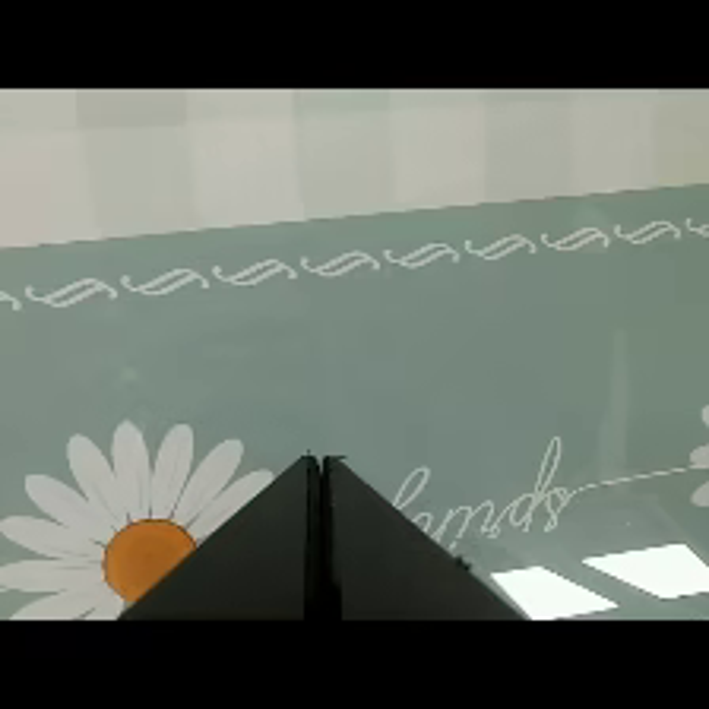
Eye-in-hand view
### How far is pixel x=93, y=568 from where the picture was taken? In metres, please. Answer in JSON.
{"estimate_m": 0.308}

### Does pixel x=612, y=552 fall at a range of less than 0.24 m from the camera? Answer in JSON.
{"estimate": false}

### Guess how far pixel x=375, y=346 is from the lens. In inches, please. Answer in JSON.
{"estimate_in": 12.6}

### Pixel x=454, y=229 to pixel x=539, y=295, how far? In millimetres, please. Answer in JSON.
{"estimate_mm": 50}

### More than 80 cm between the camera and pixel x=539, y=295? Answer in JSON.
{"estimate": false}

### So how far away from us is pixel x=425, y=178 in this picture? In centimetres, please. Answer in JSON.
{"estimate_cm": 31.0}

